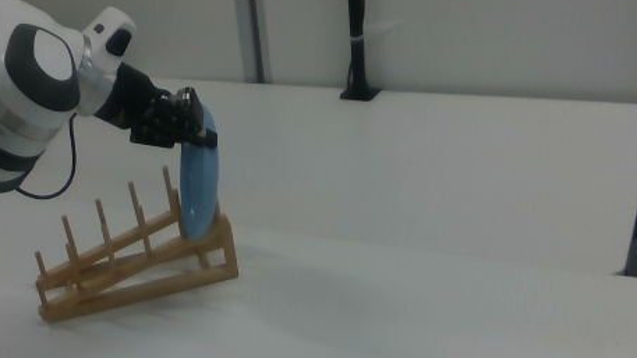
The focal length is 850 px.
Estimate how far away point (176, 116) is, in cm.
107.0
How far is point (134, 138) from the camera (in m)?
1.119
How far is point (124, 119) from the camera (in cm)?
103.1
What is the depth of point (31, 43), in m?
0.879
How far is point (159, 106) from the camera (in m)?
1.046
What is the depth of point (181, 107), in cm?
105.0
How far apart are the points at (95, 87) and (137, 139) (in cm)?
14.9
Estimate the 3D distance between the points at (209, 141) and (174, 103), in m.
0.089
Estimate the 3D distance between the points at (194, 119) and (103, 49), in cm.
14.9
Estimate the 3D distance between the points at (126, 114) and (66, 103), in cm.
14.3
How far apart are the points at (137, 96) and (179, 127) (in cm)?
7.8
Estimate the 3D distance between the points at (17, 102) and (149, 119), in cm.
23.8
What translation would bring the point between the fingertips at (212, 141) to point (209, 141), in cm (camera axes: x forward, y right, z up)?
-1.7, -0.3, -0.3
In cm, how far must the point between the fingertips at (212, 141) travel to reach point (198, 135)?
3.4
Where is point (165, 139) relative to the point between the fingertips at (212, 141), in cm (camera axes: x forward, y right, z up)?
-1.9, -6.2, -0.1
